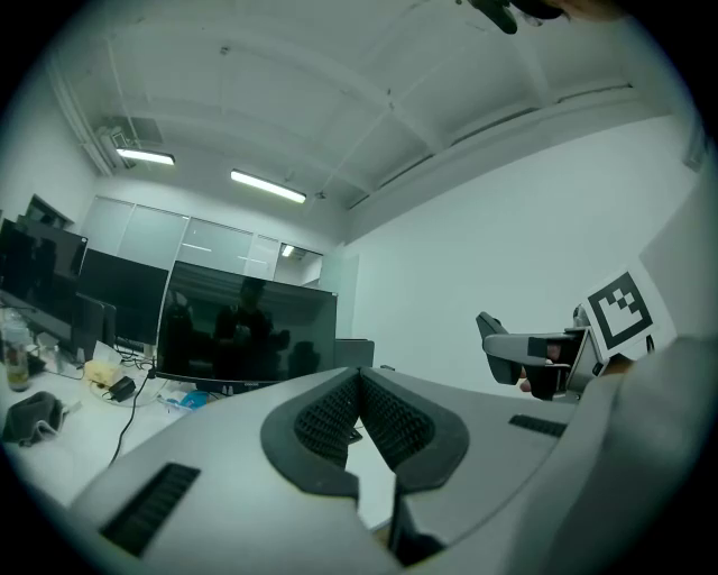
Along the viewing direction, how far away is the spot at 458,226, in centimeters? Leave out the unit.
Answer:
162.9
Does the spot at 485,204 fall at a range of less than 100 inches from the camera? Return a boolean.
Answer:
true
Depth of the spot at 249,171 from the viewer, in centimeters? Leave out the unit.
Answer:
289.0
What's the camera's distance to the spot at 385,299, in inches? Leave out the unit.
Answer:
90.9
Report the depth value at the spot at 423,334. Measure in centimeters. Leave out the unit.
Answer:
173.5
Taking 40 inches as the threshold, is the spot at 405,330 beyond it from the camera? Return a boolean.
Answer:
true
